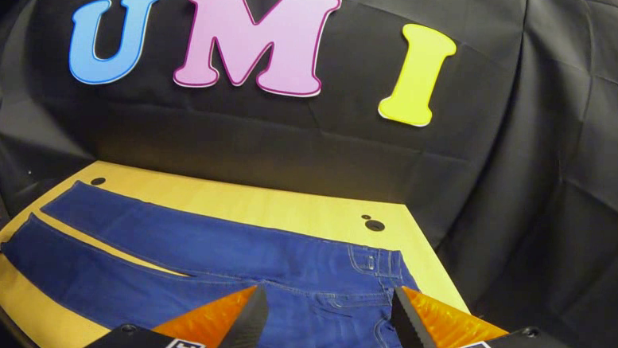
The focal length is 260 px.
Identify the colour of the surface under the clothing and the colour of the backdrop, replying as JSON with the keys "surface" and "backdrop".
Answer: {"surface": "yellow", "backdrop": "black"}
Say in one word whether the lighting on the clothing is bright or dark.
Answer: Bright
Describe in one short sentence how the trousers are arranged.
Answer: The trousers are laid out flat with their legs stretched out to the left.
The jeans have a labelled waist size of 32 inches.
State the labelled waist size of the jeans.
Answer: 32 inches
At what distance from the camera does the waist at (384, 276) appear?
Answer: Somewhere near 458 mm.
